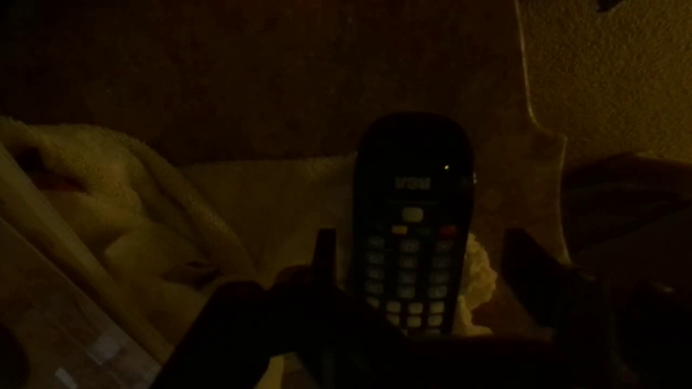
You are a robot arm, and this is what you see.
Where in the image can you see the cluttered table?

<259, 76>

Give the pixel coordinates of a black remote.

<413, 162>

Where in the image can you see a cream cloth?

<157, 215>

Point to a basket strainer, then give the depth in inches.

I can't find the basket strainer in this picture.

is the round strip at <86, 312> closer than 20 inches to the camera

This photo doesn't show any round strip.

